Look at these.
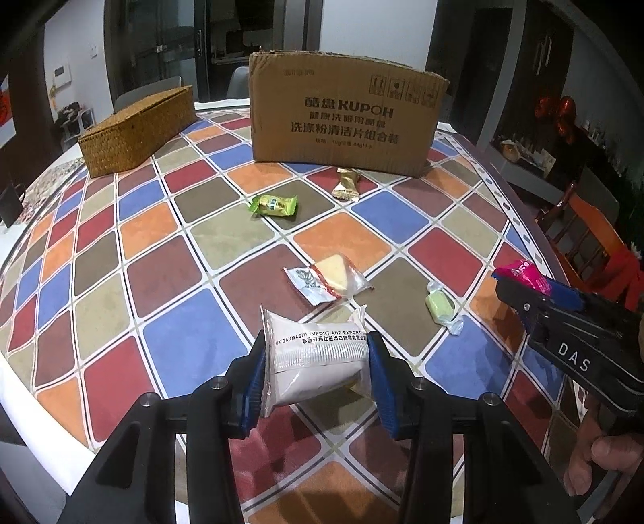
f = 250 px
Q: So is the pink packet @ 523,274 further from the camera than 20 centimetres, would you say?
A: nope
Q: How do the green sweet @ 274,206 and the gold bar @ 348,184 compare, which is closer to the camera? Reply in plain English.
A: Of the green sweet @ 274,206 and the gold bar @ 348,184, the camera is closer to the green sweet.
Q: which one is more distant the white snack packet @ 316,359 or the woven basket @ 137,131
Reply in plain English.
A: When the white snack packet @ 316,359 and the woven basket @ 137,131 are compared by camera distance, the farther is the woven basket.
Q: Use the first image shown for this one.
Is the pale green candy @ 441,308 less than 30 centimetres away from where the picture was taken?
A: yep
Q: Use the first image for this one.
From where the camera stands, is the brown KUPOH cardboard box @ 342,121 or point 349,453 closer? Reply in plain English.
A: Out of the brown KUPOH cardboard box @ 342,121 and point 349,453, closest to the camera is point 349,453.
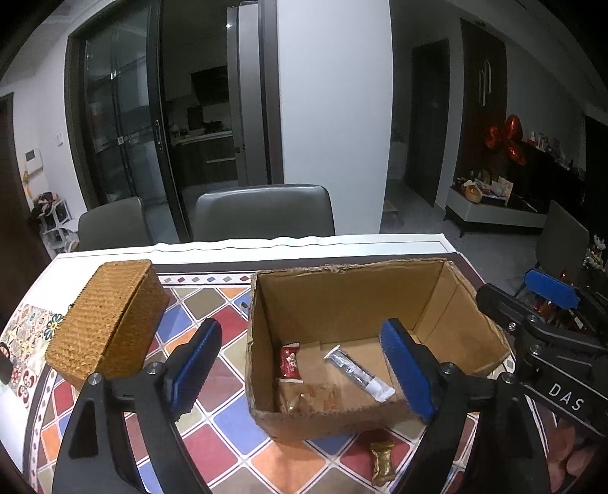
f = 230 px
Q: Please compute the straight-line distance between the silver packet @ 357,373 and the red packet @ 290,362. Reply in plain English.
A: distance from the silver packet @ 357,373 to the red packet @ 290,362 is roughly 8.8 centimetres
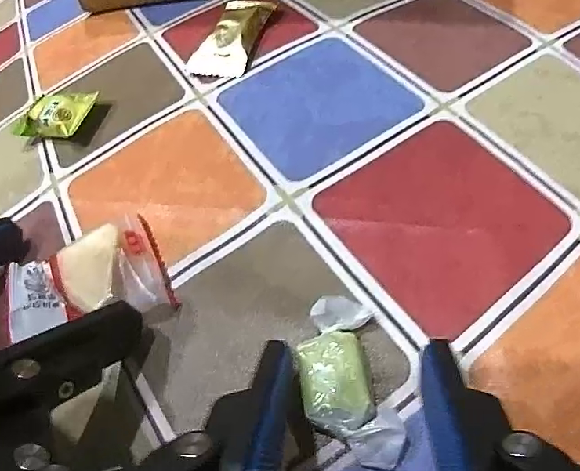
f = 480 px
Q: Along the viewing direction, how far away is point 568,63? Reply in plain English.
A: The range from the camera to point 568,63 is 18.8 centimetres.
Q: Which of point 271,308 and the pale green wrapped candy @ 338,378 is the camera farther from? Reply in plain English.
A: Between point 271,308 and the pale green wrapped candy @ 338,378, the object deeper in the scene is point 271,308.
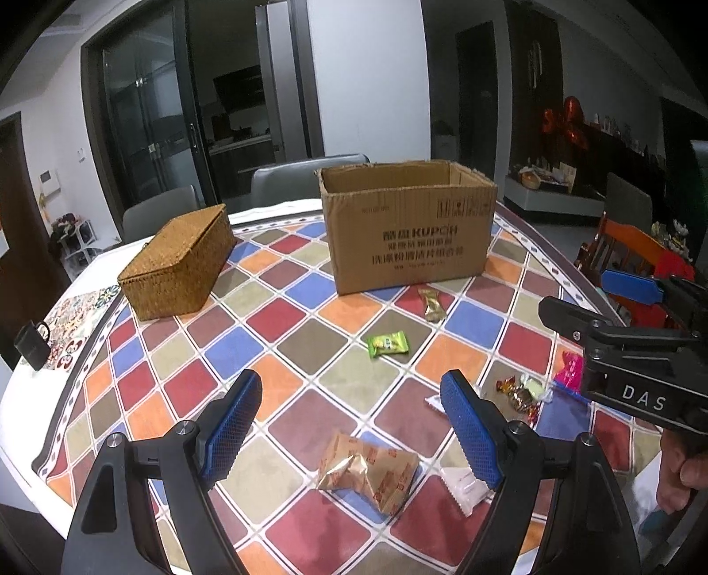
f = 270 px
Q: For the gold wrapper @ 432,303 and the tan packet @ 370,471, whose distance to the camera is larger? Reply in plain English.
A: Checking the gold wrapper @ 432,303 against the tan packet @ 370,471, the farther from the camera turns out to be the gold wrapper.
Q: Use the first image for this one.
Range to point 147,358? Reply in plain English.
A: Point 147,358 sits 14.0 centimetres from the camera.
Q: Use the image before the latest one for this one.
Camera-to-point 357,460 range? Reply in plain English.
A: The camera is separated from point 357,460 by 11.7 centimetres.
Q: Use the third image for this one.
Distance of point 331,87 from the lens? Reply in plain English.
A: Relative to the camera, point 331,87 sits at a depth of 19.7 centimetres.
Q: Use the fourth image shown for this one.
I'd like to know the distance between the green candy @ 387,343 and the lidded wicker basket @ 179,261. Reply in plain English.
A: The estimated distance from the lidded wicker basket @ 179,261 to the green candy @ 387,343 is 31.4 centimetres.
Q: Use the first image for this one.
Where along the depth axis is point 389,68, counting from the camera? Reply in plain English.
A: The image puts point 389,68 at a depth of 19.1 centimetres.
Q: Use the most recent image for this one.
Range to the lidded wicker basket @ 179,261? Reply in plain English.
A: The scene depth at the lidded wicker basket @ 179,261 is 34.2 centimetres.
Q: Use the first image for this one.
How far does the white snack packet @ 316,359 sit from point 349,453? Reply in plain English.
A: The distance from point 349,453 to the white snack packet @ 316,359 is 7.8 centimetres.
